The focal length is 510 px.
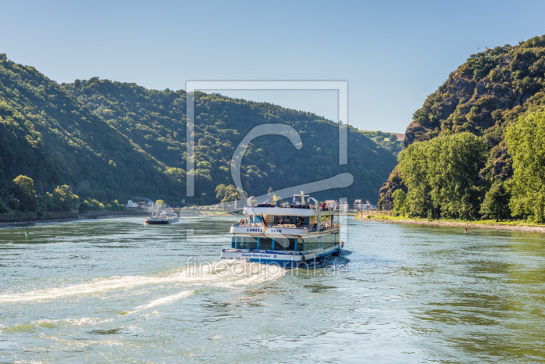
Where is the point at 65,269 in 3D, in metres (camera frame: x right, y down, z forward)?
(-19.45, 8.26, 47.32)

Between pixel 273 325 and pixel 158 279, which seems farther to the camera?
pixel 158 279

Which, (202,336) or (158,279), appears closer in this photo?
(202,336)

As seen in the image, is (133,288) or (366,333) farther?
(133,288)

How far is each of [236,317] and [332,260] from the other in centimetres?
3267

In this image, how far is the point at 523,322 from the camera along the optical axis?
29.8 m

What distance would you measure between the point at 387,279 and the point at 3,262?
38.0m

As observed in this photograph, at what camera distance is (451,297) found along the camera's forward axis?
125 ft

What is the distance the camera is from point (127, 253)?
2496 inches

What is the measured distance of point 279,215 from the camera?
52648mm

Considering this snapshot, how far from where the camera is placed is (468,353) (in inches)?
949

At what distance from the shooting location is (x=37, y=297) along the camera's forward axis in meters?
33.7

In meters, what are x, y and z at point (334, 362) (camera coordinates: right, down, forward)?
(2.78, 8.08, 22.79)

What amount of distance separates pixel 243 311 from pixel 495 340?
1438 centimetres

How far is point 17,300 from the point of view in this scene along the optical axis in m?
32.6

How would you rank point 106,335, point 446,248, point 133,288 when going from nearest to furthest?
point 106,335, point 133,288, point 446,248

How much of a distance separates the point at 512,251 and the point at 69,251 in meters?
59.4

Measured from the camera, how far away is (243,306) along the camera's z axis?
33001 mm

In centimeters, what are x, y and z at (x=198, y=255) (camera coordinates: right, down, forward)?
(-895, 887, 6132)

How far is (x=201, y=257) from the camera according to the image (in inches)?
2304

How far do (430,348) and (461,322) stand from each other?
5827 mm

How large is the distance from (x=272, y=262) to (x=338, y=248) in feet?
66.9

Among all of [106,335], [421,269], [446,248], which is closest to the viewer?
[106,335]
